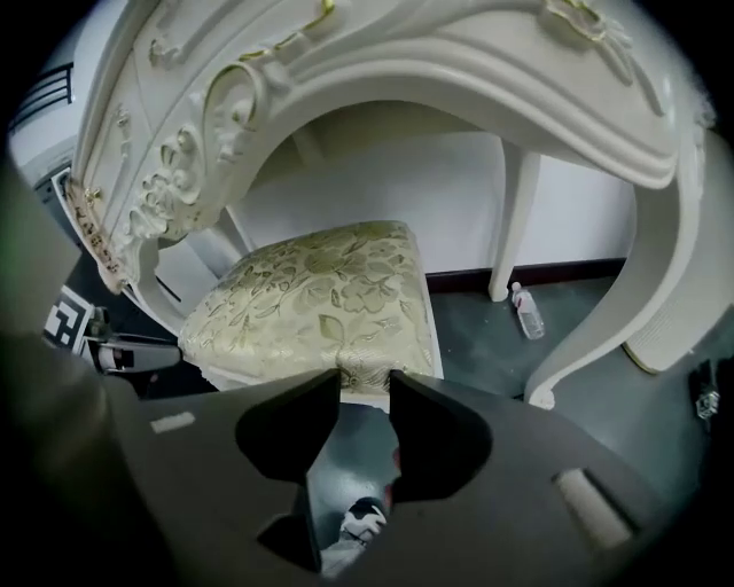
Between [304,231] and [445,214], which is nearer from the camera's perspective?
[445,214]

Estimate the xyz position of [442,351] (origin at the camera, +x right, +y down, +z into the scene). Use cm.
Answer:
(22.6, 19.6, 50.0)

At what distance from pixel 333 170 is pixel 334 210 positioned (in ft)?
0.392

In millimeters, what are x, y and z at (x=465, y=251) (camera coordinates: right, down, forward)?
(318, -123, 531)

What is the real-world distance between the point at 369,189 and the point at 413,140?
0.171 metres

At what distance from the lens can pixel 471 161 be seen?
34.2cm

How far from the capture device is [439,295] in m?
0.655

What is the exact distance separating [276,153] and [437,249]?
0.570 m

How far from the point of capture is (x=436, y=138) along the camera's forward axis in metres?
0.323

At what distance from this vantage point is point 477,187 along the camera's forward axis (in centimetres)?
38.5

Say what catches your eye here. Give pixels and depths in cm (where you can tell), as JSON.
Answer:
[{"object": "small plastic bottle", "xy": [529, 313], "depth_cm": 46.4}, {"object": "cushion", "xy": [322, 303]}]

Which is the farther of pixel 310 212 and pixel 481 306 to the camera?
pixel 481 306

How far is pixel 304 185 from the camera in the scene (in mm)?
452

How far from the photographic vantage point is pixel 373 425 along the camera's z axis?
39.0 cm

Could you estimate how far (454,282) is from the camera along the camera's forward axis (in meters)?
0.614

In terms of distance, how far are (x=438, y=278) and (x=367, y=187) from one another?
1.297 feet

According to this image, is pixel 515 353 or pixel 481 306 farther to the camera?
pixel 481 306

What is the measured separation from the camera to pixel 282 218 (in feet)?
1.766
